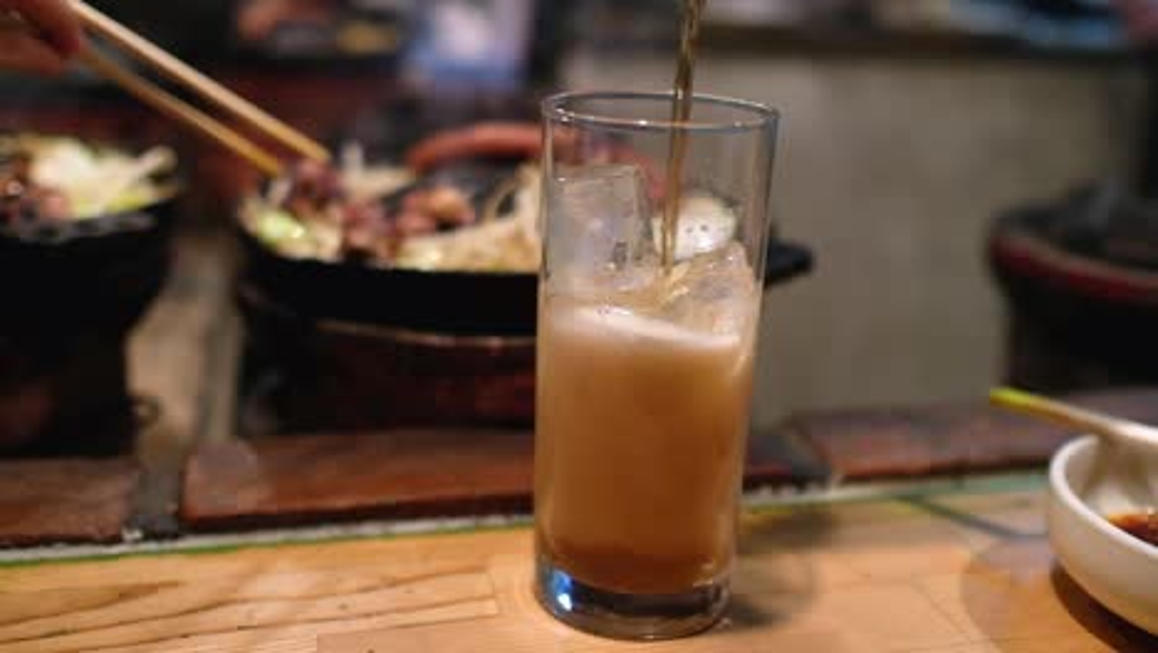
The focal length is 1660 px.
- the glass of iced drink seen at (644, 357) tip-to-tip length: 6 inches
- the ice cube seen at (600, 228) span across: 1 inch
- estimated width of the glass of iced drink seen at (644, 357): 2 inches
